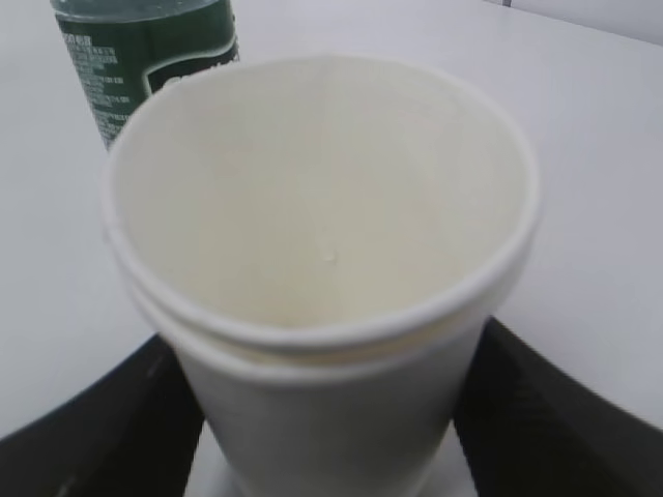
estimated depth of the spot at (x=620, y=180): 9.0 inches.
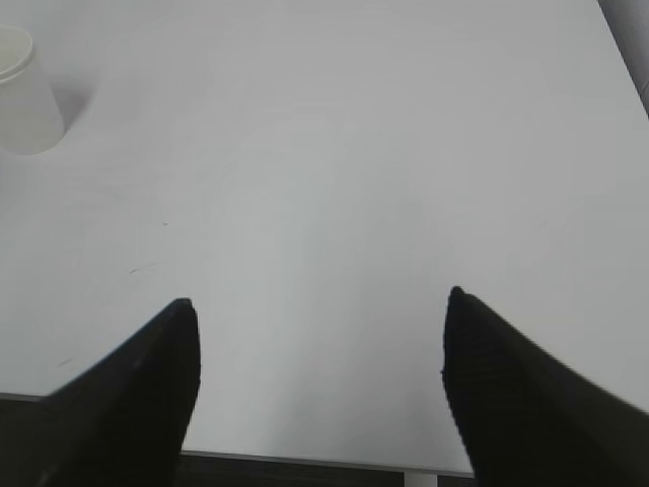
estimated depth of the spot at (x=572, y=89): 20.6 inches.
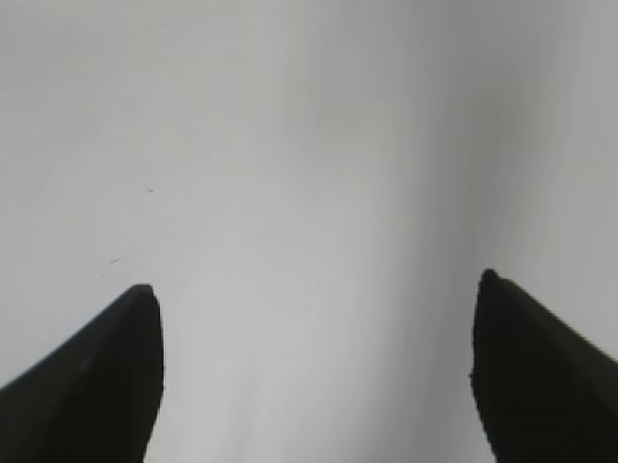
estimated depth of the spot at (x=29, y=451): 2.8 inches.
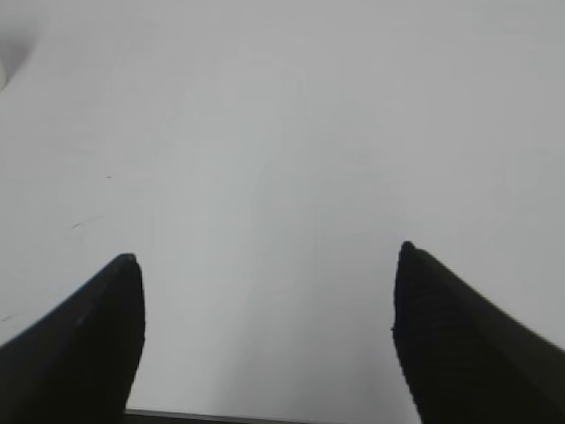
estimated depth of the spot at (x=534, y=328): 14.3 inches.
